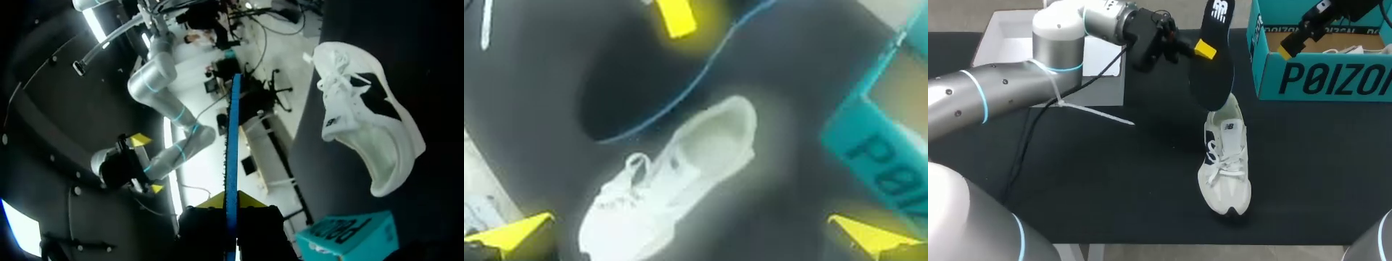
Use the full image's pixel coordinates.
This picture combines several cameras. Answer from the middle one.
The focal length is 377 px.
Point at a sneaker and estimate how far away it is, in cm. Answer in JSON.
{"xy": [674, 178], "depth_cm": 39.4}
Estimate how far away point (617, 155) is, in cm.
53.6
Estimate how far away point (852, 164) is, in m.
0.54
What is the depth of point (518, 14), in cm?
63.3
